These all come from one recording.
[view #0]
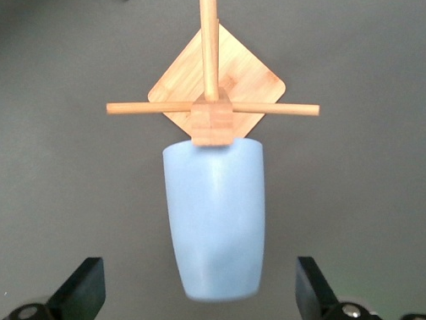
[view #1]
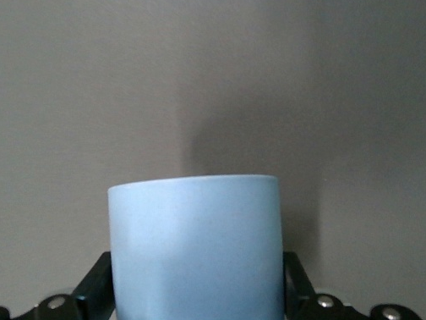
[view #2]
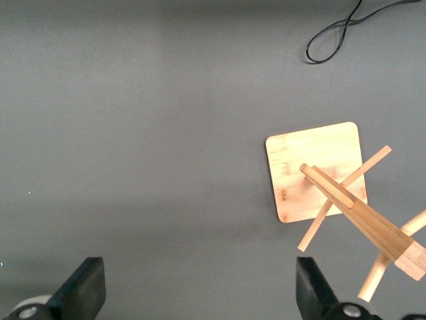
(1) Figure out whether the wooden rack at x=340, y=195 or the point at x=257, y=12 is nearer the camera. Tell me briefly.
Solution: Should be the wooden rack at x=340, y=195.
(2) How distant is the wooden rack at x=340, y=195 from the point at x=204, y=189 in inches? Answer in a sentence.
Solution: They're about 11.4 inches apart.
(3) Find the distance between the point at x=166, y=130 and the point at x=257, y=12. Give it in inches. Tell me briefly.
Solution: About 10.1 inches apart.
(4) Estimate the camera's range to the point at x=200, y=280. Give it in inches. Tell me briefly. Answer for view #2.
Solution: About 24.9 inches.
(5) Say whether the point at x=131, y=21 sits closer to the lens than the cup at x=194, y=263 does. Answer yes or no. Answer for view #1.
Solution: no
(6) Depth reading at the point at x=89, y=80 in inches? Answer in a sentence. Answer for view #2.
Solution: It's about 23.0 inches away.
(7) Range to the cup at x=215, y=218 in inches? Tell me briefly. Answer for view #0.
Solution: 8.7 inches from the camera.
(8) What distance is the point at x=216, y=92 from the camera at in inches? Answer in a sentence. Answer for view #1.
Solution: It's roughly 8.6 inches from the lens.
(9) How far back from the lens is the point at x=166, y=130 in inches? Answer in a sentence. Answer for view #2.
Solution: It's about 23.2 inches away.
